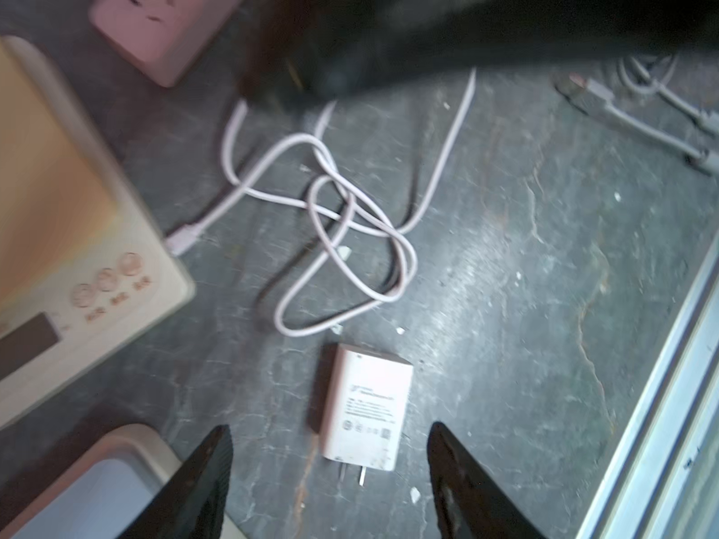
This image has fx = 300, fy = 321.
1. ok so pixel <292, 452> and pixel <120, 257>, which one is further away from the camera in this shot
Pixel <292, 452>
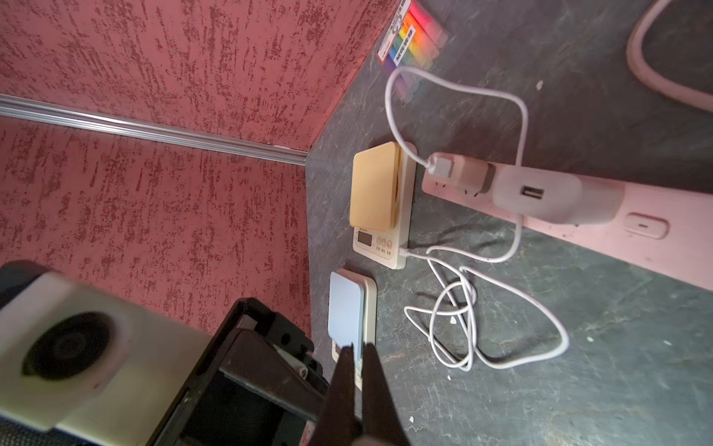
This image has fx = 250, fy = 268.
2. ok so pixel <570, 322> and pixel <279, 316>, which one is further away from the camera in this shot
Pixel <570, 322>
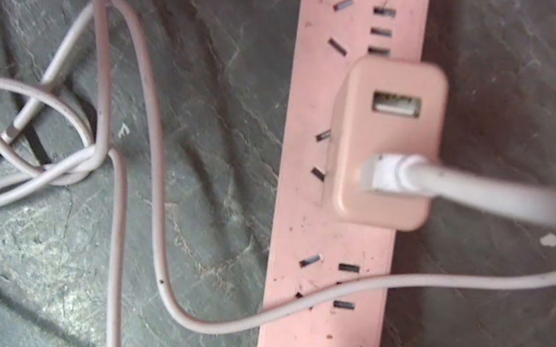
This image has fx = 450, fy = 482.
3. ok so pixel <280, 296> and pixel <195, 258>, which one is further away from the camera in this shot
Pixel <195, 258>
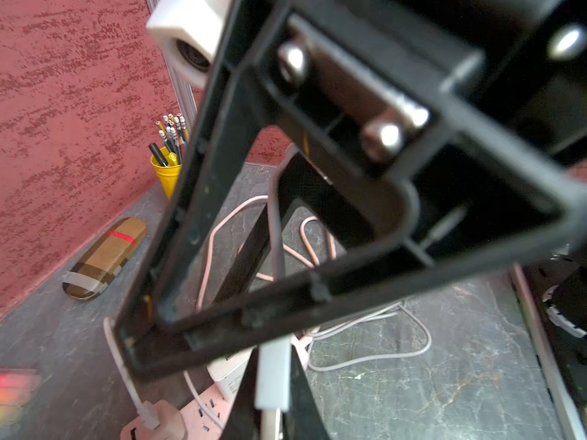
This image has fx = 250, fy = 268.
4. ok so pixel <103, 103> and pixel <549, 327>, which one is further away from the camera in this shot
Pixel <103, 103>
